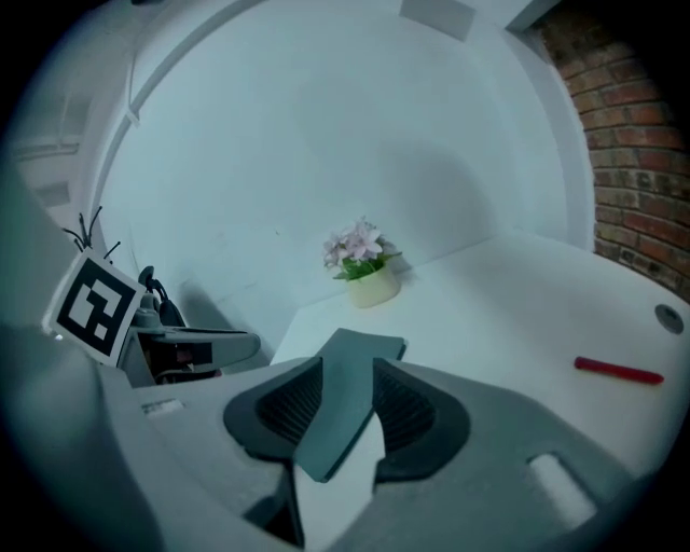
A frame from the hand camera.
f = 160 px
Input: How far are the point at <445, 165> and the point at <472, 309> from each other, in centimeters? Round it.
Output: 40
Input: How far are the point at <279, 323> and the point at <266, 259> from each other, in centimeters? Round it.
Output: 26
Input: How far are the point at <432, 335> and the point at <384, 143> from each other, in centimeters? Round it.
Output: 48
